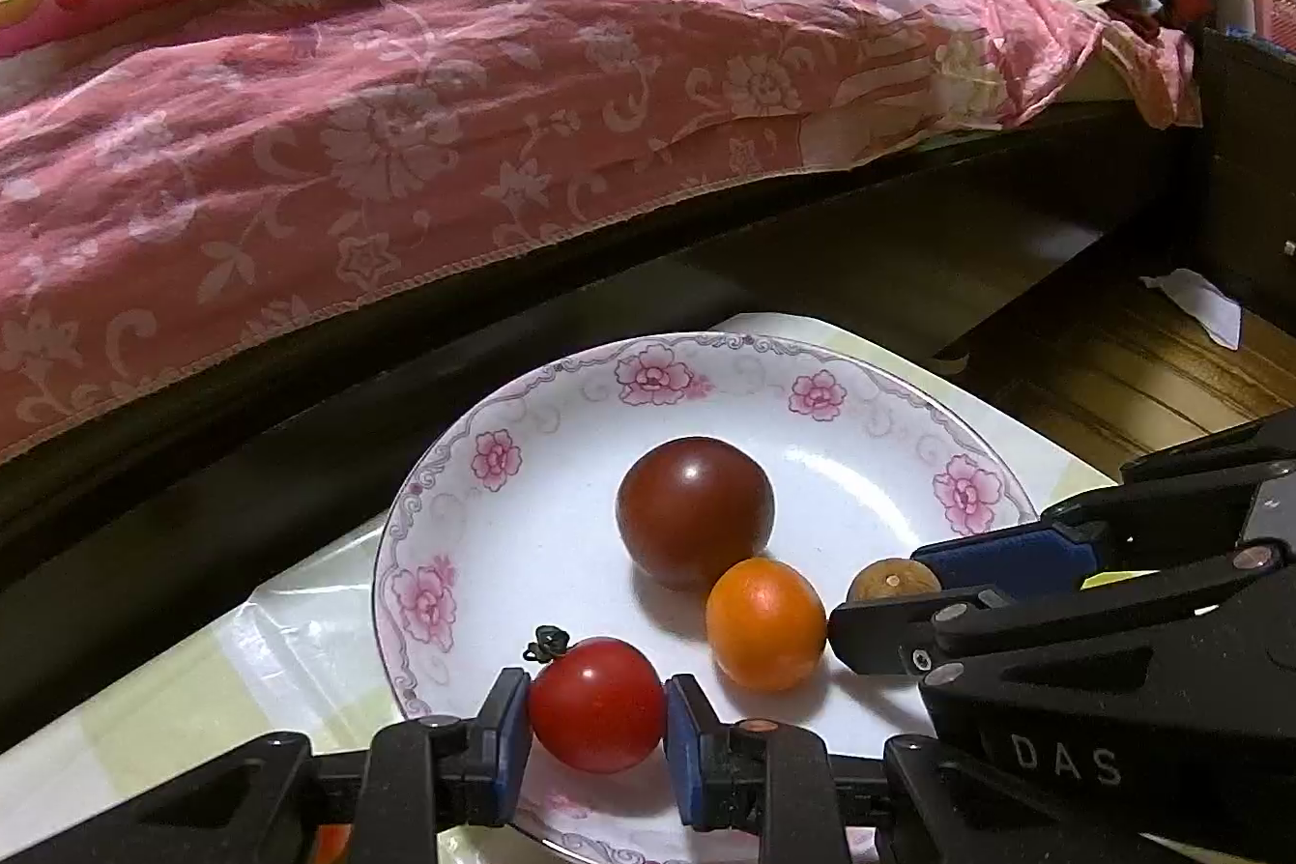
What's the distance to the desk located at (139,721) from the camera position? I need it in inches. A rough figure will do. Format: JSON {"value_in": 7}
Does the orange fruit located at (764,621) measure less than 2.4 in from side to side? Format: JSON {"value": true}
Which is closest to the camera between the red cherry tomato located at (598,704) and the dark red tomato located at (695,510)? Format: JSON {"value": "red cherry tomato"}
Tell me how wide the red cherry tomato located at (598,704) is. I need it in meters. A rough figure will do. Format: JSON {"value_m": 0.03}
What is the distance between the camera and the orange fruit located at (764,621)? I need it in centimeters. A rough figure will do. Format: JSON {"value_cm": 17}
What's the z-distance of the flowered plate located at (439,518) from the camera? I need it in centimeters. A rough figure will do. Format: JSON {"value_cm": 21}
